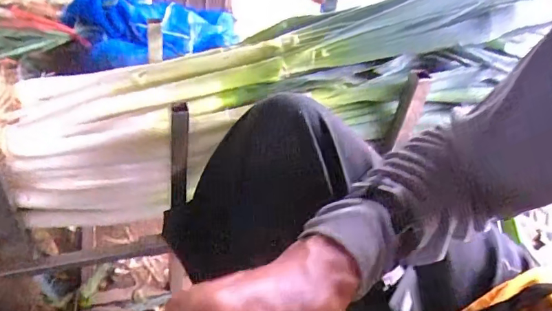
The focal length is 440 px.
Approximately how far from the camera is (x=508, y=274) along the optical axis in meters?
0.47

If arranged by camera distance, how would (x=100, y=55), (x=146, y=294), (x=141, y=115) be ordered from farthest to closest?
(x=100, y=55) → (x=146, y=294) → (x=141, y=115)

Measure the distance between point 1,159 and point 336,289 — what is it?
493mm

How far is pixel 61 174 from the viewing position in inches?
23.72

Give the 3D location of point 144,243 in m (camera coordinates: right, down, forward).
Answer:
(-0.211, 0.140, 0.685)

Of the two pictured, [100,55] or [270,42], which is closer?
[270,42]

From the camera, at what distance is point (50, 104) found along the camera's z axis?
691 mm

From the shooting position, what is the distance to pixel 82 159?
1.959 feet

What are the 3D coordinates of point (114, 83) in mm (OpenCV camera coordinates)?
(-267, -119, 706)

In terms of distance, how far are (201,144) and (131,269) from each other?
15.24 inches

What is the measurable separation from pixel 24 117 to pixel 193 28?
0.83 meters

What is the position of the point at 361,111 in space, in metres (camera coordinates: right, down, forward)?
(0.130, -0.068, 0.693)

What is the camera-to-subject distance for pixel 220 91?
0.67 metres

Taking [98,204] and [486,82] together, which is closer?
[98,204]

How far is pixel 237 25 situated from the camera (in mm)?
2061

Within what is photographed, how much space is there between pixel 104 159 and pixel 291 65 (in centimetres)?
31.1

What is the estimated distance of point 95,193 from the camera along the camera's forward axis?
2.127 ft

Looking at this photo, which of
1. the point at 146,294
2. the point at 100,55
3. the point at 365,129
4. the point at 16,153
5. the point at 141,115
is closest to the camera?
the point at 16,153

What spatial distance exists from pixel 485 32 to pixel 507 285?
422 millimetres

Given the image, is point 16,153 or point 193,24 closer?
point 16,153

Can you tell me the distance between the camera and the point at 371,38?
68.7 centimetres

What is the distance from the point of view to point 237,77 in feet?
2.21

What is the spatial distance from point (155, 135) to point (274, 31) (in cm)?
29.4
